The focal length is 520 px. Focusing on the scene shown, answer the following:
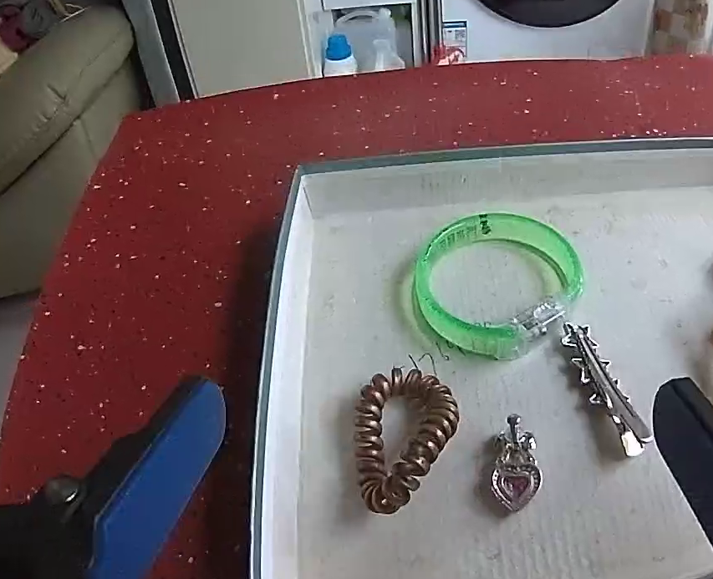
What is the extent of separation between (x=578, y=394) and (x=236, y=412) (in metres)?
0.14

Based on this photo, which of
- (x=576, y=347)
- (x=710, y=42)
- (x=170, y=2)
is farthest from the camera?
(x=710, y=42)

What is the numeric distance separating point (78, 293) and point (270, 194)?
131 millimetres

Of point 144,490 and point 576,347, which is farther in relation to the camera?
point 576,347

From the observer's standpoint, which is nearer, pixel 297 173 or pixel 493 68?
pixel 297 173

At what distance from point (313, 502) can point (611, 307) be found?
15.1 centimetres

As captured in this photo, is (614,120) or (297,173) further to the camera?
(614,120)

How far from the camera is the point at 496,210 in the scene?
0.850 feet

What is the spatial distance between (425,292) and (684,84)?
0.30 metres

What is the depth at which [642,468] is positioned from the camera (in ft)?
0.54

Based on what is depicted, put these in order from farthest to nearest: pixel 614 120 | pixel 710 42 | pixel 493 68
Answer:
pixel 710 42 → pixel 493 68 → pixel 614 120

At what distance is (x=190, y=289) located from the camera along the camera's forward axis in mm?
262

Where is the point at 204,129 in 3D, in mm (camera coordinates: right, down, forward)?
(-117, -115, 362)

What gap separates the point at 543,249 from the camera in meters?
0.23

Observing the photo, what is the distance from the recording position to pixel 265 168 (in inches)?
12.51

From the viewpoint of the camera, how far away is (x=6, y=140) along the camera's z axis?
0.65 m

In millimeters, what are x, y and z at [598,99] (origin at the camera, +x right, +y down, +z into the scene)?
(171, -135, 322)

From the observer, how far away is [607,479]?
16.5 cm

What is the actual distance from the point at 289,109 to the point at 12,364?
94.1 cm

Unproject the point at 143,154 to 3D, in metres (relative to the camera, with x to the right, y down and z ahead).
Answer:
(-0.162, -0.096, 0.354)

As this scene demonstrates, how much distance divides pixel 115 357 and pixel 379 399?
141 mm

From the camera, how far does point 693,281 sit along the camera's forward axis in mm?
210

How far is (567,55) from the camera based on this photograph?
113.9 centimetres
